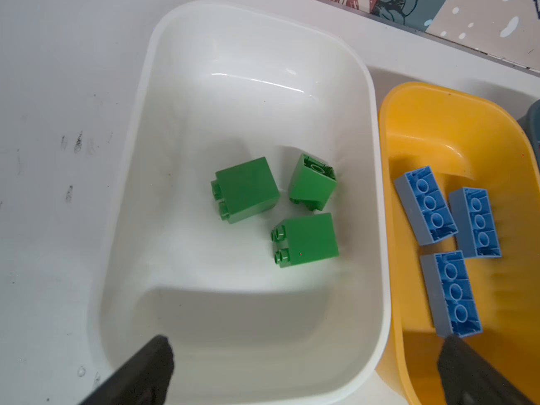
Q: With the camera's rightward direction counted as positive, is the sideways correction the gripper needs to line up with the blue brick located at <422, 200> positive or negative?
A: positive
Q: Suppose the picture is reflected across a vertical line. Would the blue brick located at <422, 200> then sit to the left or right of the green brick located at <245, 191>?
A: left
